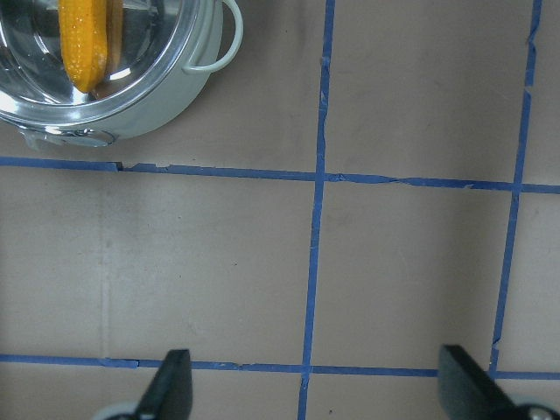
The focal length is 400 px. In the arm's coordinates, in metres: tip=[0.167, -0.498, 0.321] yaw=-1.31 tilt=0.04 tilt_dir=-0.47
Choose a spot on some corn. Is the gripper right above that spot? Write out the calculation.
Corn: pixel (82, 17)
Going straight down, the gripper lands at: (286, 241)
Offset right in the image ≈ -0.181 m
Offset up in the image ≈ 0.220 m
Image right, in the arm's axes = (cos(yaw), sin(yaw)) = (cos(-1.31), sin(-1.31)) = (0.258, -0.966)
Image up, in the arm's axes = (-sin(yaw), cos(yaw)) = (0.966, 0.258)
Move = offset right × image right + offset up × image up = -0.181 × (0.258, -0.966) + 0.220 × (0.966, 0.258) = (0.166, 0.232) m
Target = tip + move = (0.167, -0.498) + (0.166, 0.232) = (0.333, -0.266) m
Length of the move = √(0.166² + 0.232²) = 0.285 m
Lined up (within 0.02 m)? 0.285 ≥ 0.02, so no
